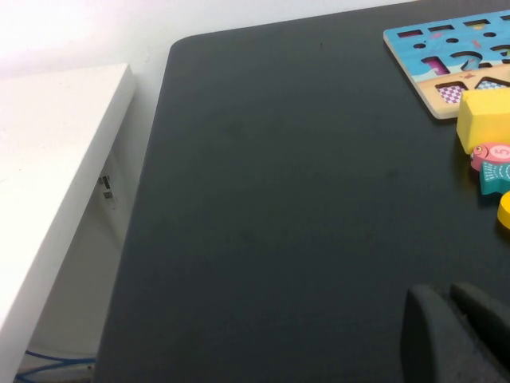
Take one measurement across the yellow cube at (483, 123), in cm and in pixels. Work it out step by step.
Physical size ≈ 4.2 cm
Edge pixels: (483, 90), (483, 143)
Size in the image = 143 - 90 = 53 px
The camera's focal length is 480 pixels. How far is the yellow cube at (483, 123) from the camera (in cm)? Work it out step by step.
Distance = focal length · physical size / size in the image = 480 · 4.2 / 53 = 38.0 cm
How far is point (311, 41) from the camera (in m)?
0.57
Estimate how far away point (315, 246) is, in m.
0.32
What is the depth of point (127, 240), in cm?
34.7
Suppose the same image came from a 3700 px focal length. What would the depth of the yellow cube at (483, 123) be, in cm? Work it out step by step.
Distance = focal length · physical size / size in the image = 3700 · 4.2 / 53 = 293.2 cm
